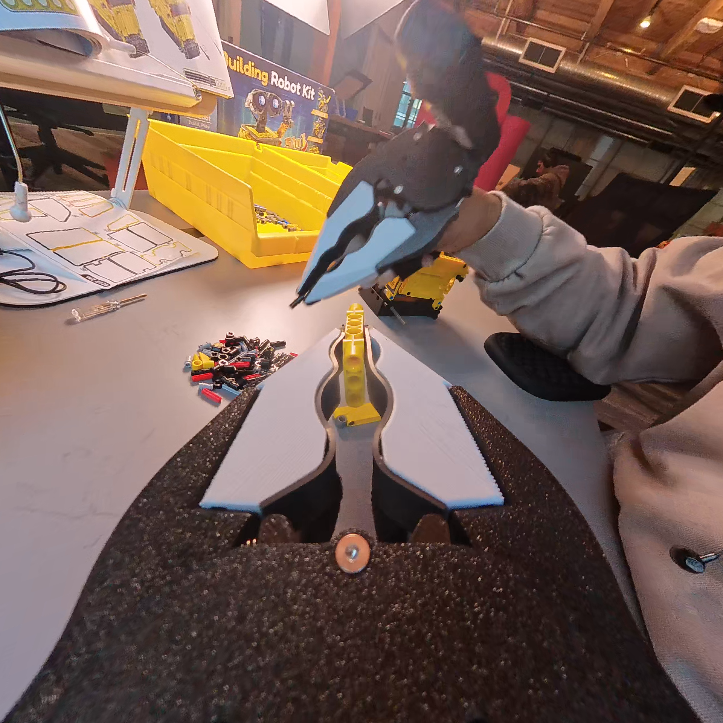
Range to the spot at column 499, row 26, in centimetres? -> Approx. 470.6 cm.
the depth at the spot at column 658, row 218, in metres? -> Approx. 0.923 m.
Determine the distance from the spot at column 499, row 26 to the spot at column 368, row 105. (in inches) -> Approx. 142.0 in.
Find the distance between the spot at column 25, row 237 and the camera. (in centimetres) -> Approx. 28.0 cm.
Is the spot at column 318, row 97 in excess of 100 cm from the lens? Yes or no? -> No.
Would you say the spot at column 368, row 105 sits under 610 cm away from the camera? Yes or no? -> Yes.
